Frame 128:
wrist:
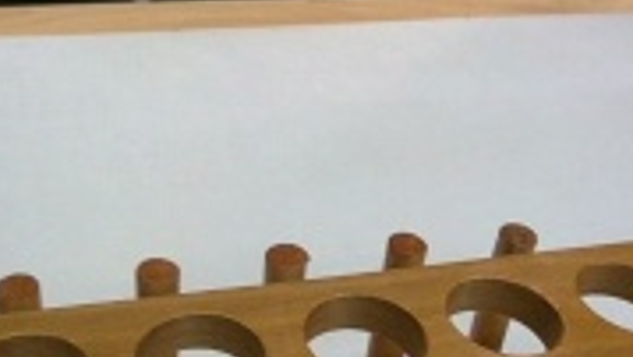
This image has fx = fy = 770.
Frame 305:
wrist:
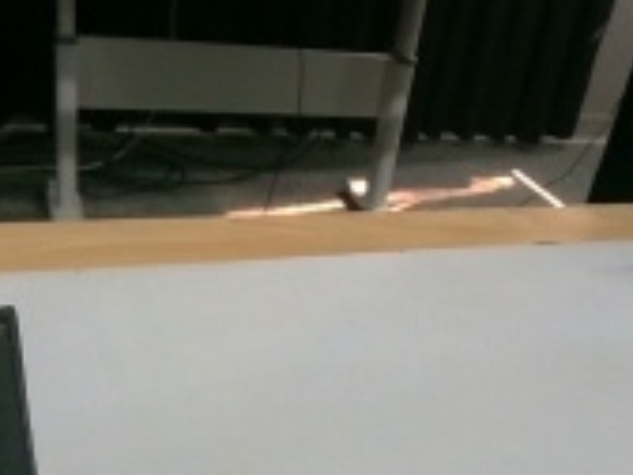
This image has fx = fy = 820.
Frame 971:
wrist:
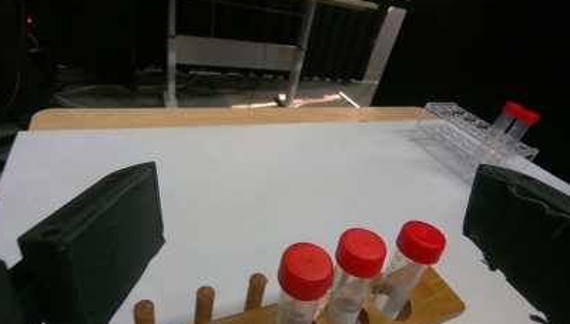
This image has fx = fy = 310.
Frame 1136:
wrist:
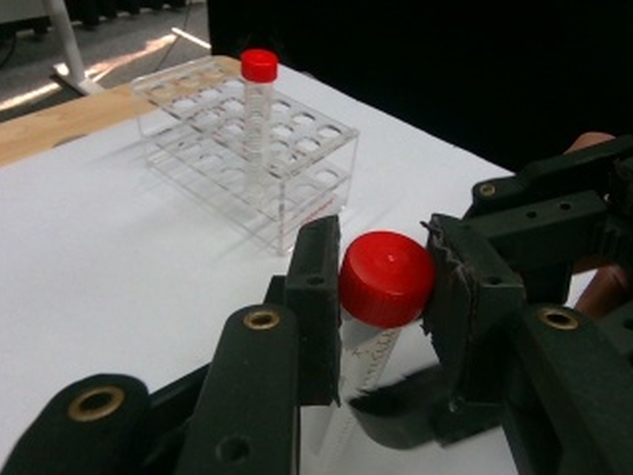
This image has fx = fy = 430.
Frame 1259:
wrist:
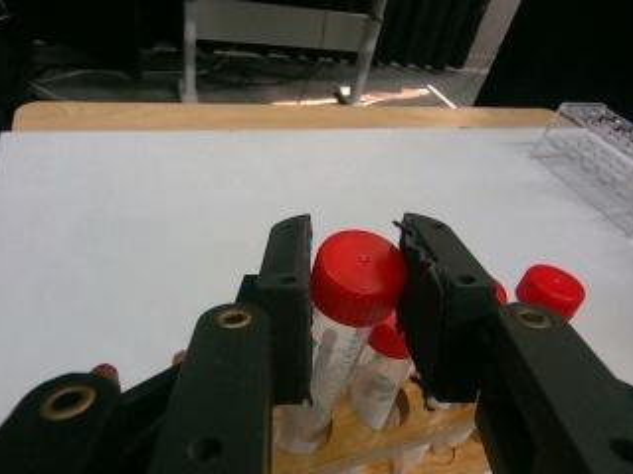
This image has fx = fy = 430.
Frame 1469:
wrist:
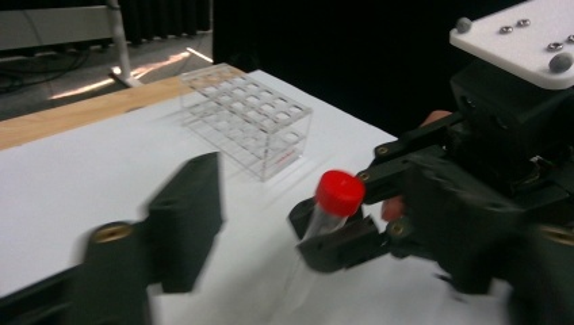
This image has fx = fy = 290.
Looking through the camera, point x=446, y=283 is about 28.2 centimeters away.
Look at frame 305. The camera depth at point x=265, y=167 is 223.3 centimeters.
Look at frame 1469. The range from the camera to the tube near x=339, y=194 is 12.9 centimeters.
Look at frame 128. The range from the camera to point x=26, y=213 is 29.9 centimeters.
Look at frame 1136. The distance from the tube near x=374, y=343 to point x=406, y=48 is 104.7 centimeters.
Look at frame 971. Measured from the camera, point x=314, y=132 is 50.6 centimeters away.
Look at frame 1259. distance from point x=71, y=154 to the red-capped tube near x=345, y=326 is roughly 35.5 centimeters
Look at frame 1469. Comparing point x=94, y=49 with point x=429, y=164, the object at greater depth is point x=94, y=49.
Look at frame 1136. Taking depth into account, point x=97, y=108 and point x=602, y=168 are 47.4 centimeters apart.
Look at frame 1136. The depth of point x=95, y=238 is 31.0 centimeters.
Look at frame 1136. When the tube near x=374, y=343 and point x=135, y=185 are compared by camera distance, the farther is point x=135, y=185.
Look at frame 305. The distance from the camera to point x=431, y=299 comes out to 47.4 centimeters.
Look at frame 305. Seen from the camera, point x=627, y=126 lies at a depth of 164.3 centimeters.
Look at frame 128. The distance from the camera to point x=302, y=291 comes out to 15.1 centimeters.
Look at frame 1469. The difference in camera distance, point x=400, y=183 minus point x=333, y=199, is 3.6 centimeters.
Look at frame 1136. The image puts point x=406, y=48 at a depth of 100.8 centimeters.
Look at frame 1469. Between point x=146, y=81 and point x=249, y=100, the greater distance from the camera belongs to point x=146, y=81.
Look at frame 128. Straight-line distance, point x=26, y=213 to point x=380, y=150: 16.3 centimeters.
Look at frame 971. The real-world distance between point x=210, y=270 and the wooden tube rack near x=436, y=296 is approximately 17.1 centimeters.
